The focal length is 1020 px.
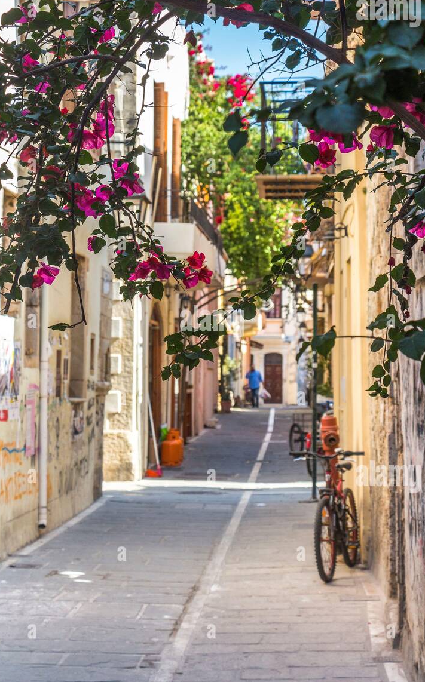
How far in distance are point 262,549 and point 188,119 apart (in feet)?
49.4

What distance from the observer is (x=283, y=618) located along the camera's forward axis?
24.9ft

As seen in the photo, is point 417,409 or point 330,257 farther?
point 330,257

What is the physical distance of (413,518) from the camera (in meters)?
5.79

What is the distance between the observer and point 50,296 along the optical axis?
11.7 meters

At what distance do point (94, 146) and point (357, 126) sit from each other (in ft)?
7.56

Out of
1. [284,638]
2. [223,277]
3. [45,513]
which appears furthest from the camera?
[223,277]

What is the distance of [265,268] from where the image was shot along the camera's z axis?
31.5 m

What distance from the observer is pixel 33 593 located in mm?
8475

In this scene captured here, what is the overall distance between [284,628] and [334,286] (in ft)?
30.3

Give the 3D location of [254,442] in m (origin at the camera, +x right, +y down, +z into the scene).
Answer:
(1.09, 2.64, 26.64)

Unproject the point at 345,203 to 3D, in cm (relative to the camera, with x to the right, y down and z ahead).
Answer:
(156, -161, 1200)

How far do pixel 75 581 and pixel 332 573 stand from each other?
7.44ft

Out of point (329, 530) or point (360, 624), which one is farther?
point (329, 530)

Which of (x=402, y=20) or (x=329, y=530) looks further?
(x=329, y=530)

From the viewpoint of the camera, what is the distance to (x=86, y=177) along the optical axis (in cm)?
354

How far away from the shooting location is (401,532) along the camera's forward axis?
7.18 metres

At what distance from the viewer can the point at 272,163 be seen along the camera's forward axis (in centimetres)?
281

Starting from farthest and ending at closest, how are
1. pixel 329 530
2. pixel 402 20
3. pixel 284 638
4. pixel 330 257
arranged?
1. pixel 330 257
2. pixel 329 530
3. pixel 284 638
4. pixel 402 20

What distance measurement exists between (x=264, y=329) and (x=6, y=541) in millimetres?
51827

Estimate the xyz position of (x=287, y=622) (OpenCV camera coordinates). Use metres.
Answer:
(0.55, 2.06, 7.47)

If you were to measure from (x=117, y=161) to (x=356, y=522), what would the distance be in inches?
244

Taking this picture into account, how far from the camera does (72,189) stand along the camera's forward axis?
3469 millimetres
